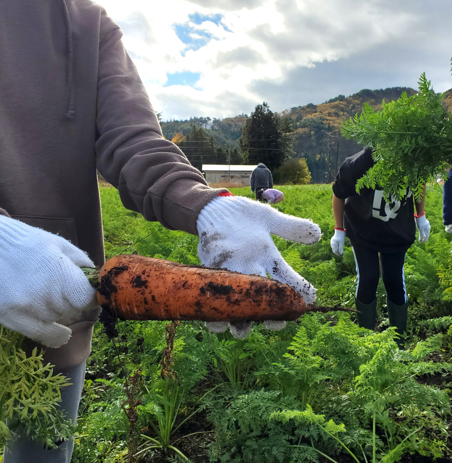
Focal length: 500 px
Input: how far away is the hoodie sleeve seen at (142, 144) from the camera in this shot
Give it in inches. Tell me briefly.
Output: Somewhere near 31.7 inches.
